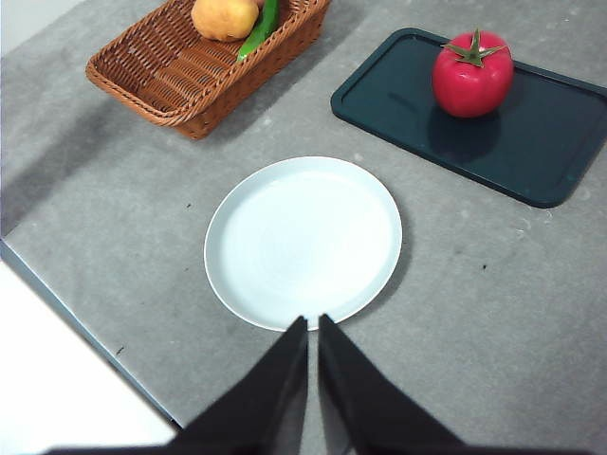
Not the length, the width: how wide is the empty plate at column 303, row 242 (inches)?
7.3 inches
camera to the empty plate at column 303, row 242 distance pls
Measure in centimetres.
40.7 centimetres
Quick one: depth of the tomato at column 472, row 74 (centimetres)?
39.7 centimetres
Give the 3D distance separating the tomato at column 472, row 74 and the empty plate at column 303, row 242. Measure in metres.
0.221 metres
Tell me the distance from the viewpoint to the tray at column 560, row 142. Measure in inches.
16.2 inches
